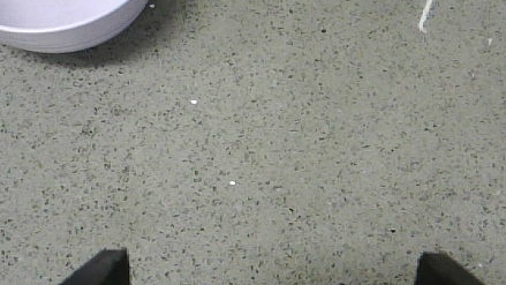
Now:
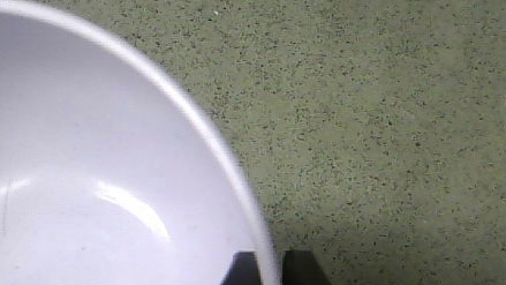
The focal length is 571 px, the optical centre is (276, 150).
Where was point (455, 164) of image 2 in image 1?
[367, 47]
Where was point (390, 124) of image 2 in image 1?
[291, 11]
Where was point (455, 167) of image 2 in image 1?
[367, 50]
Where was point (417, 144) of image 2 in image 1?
[323, 30]
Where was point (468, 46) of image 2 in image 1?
out of view
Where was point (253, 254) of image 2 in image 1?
on the gripper
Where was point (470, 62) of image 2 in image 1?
out of view
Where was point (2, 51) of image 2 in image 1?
out of view
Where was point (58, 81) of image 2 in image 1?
out of view
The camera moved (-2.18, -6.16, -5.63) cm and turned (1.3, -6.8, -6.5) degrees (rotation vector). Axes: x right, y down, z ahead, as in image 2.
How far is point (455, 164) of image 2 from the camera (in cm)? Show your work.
In image 1: (367, 47)
Lens distortion: small
With the camera's turn undone = (367, 47) rotated by (-1.3, 6.8, 6.5) degrees = (448, 73)
Disparity in y = 73 - 164 = -91 px
Pixels from centre = 73 - 150 = -77 px
Depth = (focal length × move down - pixels from centre × move ahead) / disparity = (571 × (-6.16) - (-77) × (-5.63)) / (-91) = (-3517.36 - 433.51) / (-91) = -3950.87 / (-91) = 43.4 cm
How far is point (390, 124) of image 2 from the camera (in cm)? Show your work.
In image 1: (291, 11)
Lens distortion: small
With the camera's turn undone = (291, 11) rotated by (-1.3, 6.8, 6.5) degrees = (374, 30)
Disparity in y = 30 - 124 = -94 px
Pixels from centre = 30 - 150 = -120 px
Depth = (focal length × move down - pixels from centre × move ahead) / disparity = (571 × (-6.16) - (-120) × (-5.63)) / (-94) = (-3517.36 - 675.6) / (-94) = -4192.96 / (-94) = 44.6 cm
